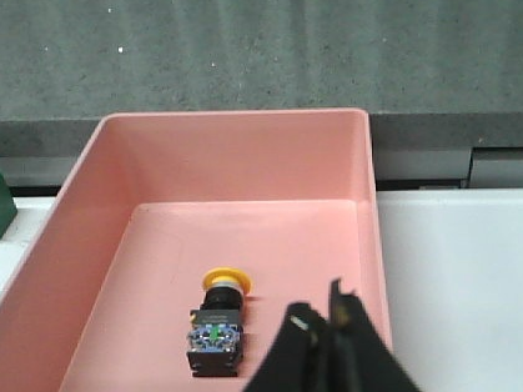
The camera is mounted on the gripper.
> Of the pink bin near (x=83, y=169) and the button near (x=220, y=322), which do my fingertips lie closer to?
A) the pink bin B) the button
B
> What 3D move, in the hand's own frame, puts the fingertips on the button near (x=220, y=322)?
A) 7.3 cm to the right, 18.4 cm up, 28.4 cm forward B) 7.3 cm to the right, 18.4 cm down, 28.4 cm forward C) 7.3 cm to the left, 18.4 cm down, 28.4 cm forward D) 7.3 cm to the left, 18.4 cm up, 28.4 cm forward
C
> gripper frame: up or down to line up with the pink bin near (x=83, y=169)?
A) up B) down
B
